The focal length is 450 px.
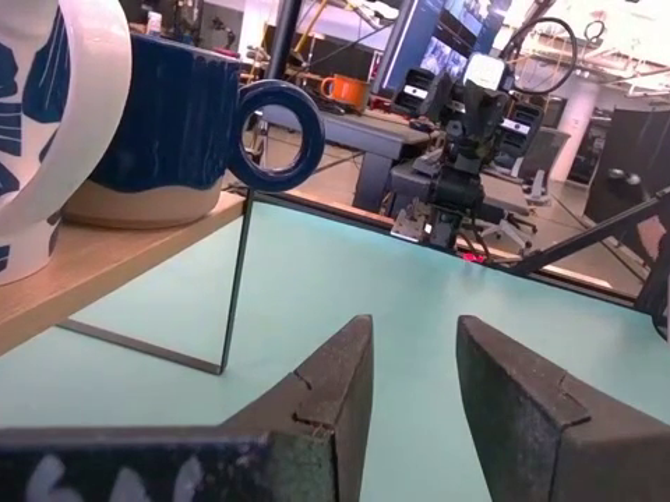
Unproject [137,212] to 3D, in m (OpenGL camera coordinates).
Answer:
(-0.094, 0.018, -0.226)

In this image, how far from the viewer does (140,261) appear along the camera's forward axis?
0.695 feet

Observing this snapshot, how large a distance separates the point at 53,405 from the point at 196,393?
0.086 metres

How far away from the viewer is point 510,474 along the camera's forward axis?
2.86 inches

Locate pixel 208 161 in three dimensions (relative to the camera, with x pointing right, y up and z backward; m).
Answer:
(-0.065, 0.047, -0.243)

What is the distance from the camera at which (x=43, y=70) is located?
0.465 feet

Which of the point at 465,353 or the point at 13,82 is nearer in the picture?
the point at 465,353

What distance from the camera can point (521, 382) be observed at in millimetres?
69

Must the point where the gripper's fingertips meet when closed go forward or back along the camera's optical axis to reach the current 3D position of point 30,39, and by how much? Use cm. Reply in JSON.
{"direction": "forward", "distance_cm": 2.9}

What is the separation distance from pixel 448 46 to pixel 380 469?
1006 millimetres

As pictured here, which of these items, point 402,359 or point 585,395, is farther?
point 402,359

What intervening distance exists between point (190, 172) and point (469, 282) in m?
0.509

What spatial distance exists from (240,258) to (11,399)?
0.541ft

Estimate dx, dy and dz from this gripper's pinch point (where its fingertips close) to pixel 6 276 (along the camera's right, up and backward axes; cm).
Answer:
(-13.1, 1.1, -5.5)

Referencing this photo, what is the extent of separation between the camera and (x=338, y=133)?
126.0cm

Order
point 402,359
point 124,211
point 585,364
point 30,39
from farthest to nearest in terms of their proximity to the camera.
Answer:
point 585,364 > point 402,359 > point 124,211 > point 30,39

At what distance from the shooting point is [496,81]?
555 millimetres

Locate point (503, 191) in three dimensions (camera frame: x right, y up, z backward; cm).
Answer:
(43.1, 15.2, -112.3)

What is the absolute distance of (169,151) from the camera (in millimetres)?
220

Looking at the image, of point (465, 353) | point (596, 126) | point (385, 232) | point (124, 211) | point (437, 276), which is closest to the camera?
point (465, 353)

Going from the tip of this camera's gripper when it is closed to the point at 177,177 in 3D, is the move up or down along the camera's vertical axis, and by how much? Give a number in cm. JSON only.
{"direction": "up", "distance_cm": 5.6}

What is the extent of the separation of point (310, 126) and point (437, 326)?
31.8 centimetres

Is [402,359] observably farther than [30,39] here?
Yes

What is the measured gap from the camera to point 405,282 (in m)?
0.601

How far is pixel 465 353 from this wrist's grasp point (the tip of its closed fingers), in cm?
1.6

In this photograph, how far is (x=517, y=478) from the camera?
7.0cm

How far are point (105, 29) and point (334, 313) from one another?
370mm
